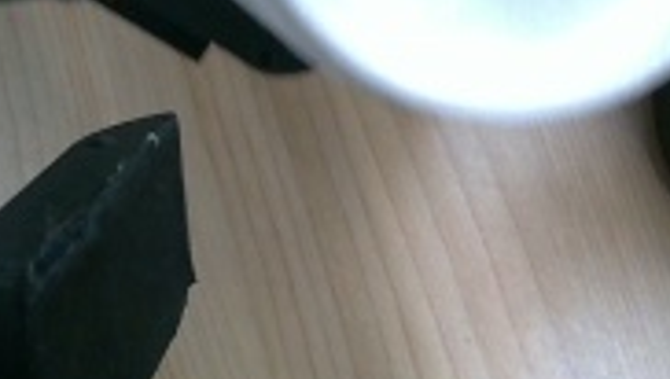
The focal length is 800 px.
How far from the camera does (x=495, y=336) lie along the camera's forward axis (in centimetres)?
22.0

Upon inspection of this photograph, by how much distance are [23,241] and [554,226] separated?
17.8cm

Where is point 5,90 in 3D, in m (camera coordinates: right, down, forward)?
(-0.091, -0.029, 0.234)

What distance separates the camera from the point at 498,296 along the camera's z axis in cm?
22.2

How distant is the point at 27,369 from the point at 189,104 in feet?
0.56

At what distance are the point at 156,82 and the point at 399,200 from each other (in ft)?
0.25

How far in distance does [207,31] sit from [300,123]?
0.09 meters

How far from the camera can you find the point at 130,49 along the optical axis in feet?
0.78

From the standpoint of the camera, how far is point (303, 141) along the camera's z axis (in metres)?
0.23

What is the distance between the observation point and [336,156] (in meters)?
0.23

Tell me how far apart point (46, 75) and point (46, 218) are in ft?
0.57

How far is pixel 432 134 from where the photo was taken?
23.1 centimetres

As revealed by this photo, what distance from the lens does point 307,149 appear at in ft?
0.76

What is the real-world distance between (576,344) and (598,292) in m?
0.02

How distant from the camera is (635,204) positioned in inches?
8.91

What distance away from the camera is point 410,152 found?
0.23m

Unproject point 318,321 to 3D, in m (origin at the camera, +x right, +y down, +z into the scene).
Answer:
(-0.004, 0.035, 0.221)

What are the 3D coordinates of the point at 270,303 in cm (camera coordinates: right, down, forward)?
(-1.6, 3.0, 22.2)
